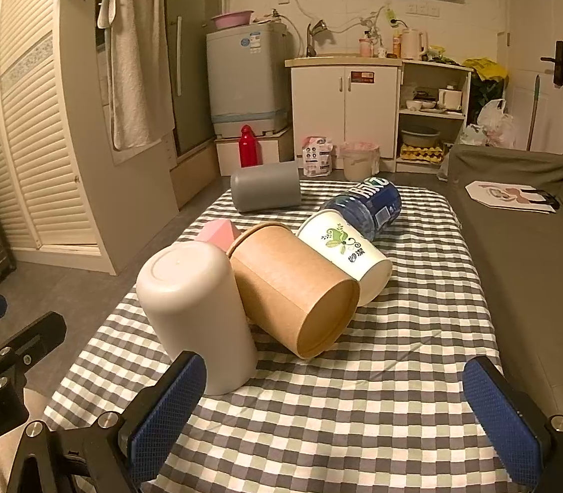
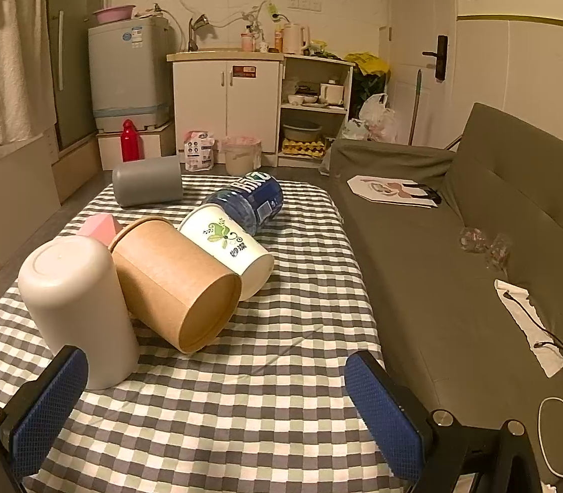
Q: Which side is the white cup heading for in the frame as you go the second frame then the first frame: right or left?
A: right
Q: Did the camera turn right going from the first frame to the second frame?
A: yes
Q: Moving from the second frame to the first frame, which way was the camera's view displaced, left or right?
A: left
